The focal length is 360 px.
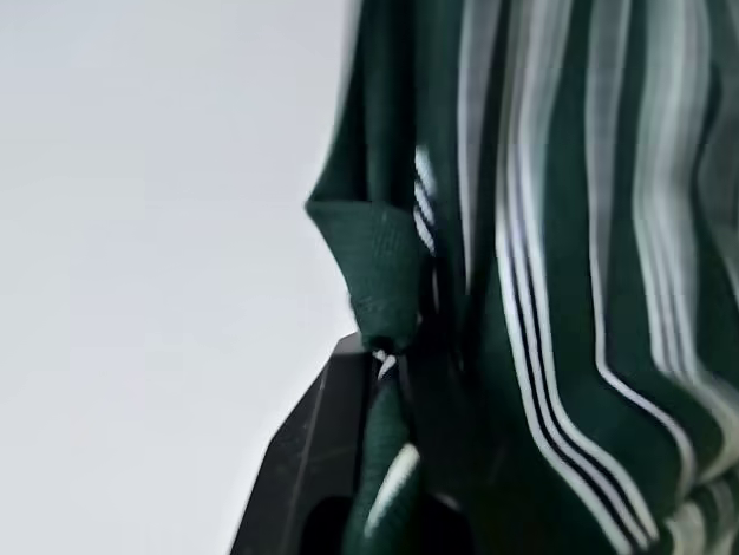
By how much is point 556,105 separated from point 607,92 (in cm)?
2.2

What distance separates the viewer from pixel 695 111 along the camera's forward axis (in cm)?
13.5

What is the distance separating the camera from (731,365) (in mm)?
124

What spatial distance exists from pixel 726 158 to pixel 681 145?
1.8cm

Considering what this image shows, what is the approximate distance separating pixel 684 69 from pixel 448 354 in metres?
0.155

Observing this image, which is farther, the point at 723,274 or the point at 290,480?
the point at 723,274

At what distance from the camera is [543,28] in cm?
13.3

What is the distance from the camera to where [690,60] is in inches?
5.34

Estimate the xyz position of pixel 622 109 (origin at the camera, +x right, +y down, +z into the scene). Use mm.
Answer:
(93, -62, 133)

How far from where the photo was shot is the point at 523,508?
1.86 inches

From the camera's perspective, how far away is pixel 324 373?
6.9 cm

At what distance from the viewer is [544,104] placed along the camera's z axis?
0.422 ft

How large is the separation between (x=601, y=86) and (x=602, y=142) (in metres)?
0.021

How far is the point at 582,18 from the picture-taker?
5.30 inches

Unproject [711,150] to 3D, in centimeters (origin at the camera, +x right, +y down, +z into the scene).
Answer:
(12.8, -4.8, 13.3)

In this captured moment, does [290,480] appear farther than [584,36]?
No

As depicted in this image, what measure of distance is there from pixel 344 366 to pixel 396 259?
25 mm

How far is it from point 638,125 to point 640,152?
1.0 cm

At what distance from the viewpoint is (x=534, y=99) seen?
0.421 ft

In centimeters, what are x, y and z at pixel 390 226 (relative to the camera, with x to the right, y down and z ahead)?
(0.5, -1.1, 7.8)
